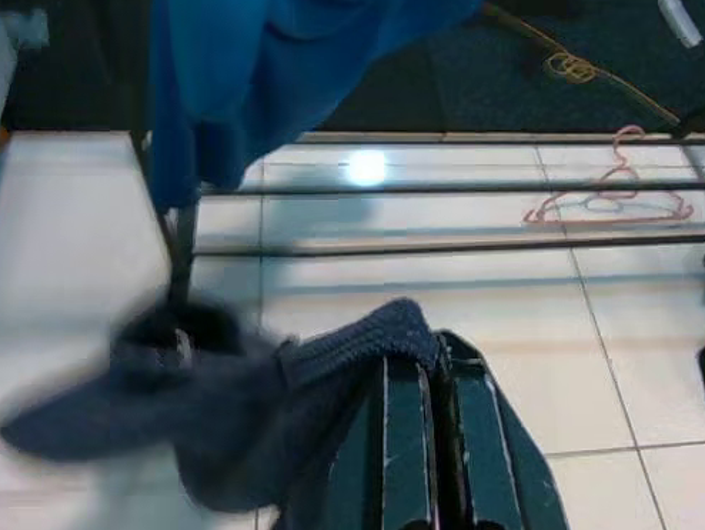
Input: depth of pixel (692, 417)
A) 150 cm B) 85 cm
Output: B
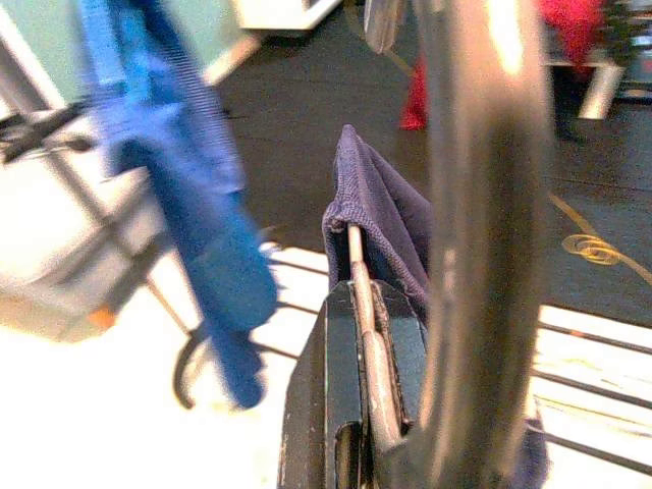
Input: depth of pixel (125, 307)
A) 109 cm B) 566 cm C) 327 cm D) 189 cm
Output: A
